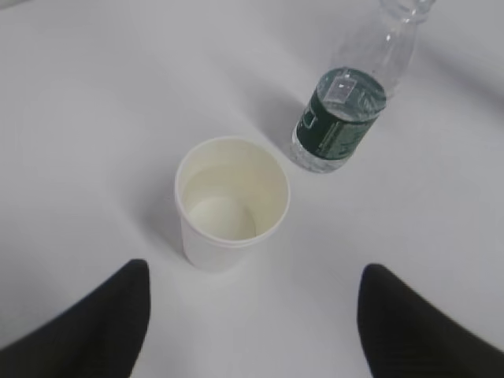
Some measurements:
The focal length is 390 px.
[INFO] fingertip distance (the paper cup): 6.2 in.
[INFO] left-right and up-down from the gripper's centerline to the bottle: 2.9 in to the right, 1.0 in up.
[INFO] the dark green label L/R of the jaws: Right.
